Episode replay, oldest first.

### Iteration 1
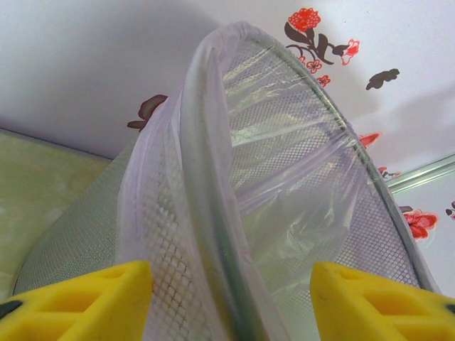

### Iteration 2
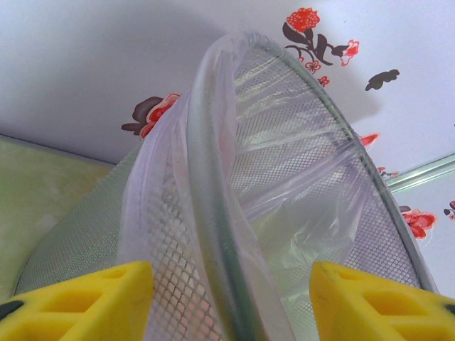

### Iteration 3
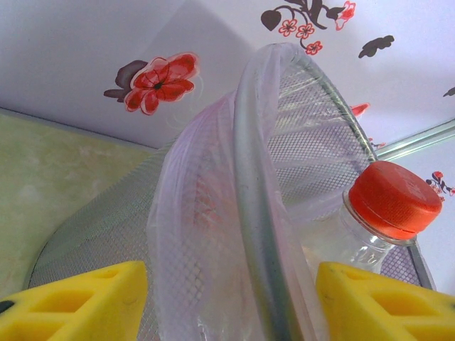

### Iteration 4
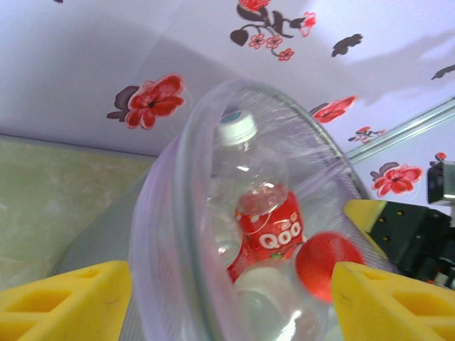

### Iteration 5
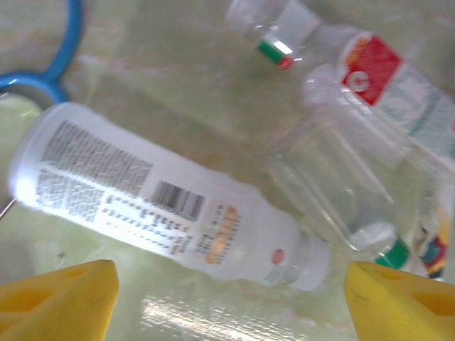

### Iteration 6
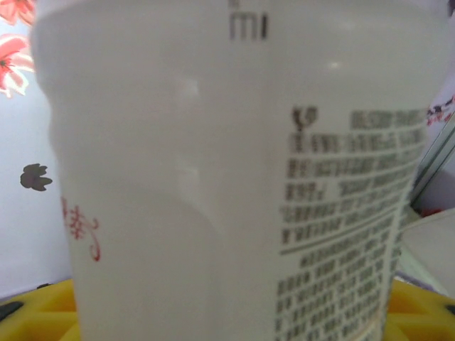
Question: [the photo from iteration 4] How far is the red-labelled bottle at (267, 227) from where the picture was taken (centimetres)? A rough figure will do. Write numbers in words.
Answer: twenty-four centimetres

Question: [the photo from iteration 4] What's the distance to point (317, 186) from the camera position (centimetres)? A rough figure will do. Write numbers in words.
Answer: thirty centimetres

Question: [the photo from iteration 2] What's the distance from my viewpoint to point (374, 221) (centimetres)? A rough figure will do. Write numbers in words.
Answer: twenty-seven centimetres

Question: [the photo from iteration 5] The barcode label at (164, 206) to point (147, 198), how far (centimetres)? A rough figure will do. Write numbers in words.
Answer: one centimetre

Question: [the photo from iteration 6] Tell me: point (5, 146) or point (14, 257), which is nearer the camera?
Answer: point (5, 146)

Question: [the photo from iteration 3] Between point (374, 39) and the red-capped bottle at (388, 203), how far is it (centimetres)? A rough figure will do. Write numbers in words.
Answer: thirty-two centimetres

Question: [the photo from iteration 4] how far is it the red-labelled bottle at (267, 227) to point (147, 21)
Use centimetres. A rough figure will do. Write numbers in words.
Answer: twenty-three centimetres

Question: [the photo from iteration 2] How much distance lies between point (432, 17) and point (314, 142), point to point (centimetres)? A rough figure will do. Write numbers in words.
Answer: nineteen centimetres

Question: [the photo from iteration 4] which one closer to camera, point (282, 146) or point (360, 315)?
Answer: point (360, 315)

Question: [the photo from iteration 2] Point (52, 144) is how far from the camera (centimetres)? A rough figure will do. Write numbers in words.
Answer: thirty-four centimetres

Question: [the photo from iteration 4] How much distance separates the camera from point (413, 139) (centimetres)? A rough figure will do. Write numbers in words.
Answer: sixty-nine centimetres

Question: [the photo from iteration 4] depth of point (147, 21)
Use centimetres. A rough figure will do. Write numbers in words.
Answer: twenty-seven centimetres

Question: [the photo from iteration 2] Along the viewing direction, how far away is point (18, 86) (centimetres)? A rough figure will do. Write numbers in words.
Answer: twenty-seven centimetres

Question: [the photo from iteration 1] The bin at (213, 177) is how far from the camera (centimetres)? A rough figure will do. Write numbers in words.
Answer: nine centimetres

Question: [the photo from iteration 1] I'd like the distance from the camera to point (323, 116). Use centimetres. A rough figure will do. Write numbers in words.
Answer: twenty-six centimetres

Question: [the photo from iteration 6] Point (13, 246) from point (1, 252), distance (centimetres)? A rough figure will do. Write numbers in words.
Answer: two centimetres

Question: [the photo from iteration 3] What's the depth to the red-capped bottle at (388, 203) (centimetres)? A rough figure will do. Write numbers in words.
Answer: ten centimetres

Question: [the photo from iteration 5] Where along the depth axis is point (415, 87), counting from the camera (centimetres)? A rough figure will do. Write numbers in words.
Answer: nineteen centimetres

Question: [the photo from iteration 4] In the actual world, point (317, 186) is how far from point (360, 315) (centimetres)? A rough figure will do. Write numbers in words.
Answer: twenty-four centimetres

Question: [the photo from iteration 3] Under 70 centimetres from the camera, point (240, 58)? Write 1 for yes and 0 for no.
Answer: 1

